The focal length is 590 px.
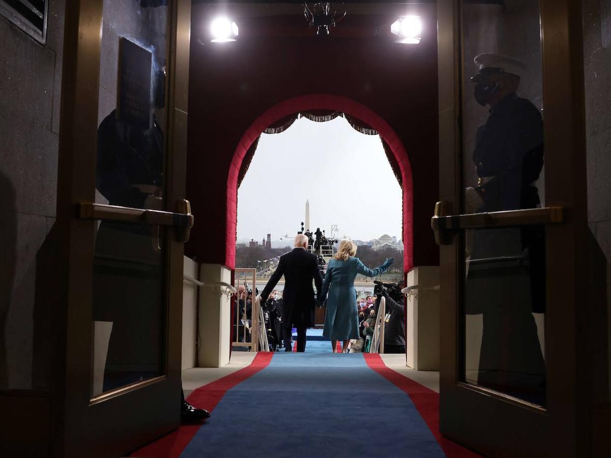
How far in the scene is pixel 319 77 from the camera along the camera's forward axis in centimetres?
528

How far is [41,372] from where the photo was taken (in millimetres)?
2011

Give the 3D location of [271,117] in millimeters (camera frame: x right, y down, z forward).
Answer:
(-310, -1023, 5382)

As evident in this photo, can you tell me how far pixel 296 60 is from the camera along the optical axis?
208 inches

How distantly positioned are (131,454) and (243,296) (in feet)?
17.6

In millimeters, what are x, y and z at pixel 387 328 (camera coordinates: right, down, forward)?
(955, 1155, 6817)

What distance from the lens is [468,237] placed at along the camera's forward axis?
77.4 inches

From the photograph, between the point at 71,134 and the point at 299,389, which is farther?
the point at 299,389

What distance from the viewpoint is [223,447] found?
1847 millimetres

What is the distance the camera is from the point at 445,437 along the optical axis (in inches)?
78.5

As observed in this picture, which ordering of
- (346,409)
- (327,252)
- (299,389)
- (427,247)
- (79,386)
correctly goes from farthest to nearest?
(327,252) > (427,247) > (299,389) > (346,409) > (79,386)

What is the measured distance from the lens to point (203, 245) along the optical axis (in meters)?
4.97

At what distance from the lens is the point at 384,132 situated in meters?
5.39

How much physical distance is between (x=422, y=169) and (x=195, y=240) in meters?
2.05

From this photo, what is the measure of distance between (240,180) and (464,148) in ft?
14.0

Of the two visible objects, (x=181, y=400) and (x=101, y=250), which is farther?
(x=181, y=400)

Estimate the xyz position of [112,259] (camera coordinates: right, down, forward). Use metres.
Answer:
(-0.58, 0.09, 1.78)

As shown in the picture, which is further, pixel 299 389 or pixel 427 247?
pixel 427 247

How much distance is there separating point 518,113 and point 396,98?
3.49 metres

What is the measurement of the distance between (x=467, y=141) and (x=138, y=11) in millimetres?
1209

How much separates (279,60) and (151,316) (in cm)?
378

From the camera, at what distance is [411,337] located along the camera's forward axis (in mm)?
4661

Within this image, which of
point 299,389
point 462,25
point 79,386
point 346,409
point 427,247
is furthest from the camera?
point 427,247
